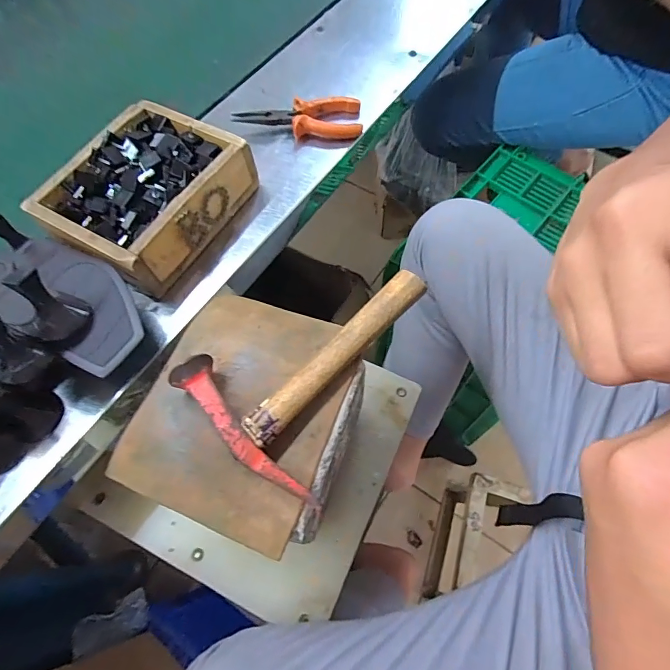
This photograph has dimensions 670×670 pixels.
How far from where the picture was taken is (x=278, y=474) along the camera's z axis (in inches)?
11.27

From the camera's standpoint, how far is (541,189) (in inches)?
29.49

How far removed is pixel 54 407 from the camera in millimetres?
376

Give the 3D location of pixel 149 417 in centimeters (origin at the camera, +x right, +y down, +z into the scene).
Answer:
(-14.5, 6.4, 32.5)

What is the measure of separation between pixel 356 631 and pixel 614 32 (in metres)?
0.907

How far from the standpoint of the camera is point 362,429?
466mm

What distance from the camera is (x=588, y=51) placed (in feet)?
2.232

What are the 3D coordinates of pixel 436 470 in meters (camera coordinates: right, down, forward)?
(0.261, 0.348, 1.072)

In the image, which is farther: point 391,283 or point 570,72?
point 570,72

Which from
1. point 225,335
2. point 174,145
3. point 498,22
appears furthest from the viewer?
point 498,22

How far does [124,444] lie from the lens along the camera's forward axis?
32.3 cm

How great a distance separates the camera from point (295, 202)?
471 mm

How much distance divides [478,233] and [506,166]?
39.1 centimetres

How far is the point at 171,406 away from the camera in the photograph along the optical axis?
1.074 feet

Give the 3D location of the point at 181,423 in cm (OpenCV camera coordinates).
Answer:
(-11.9, 6.9, 32.4)

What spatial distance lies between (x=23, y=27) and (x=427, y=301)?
840 mm

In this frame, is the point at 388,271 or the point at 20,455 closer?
the point at 20,455

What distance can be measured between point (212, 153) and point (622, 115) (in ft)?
2.149

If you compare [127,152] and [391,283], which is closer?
[391,283]

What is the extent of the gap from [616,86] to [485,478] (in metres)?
0.703

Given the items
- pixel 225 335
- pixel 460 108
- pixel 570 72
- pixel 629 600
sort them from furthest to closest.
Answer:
pixel 460 108 > pixel 570 72 > pixel 225 335 > pixel 629 600

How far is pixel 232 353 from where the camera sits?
0.351 metres

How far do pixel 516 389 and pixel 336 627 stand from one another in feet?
0.985
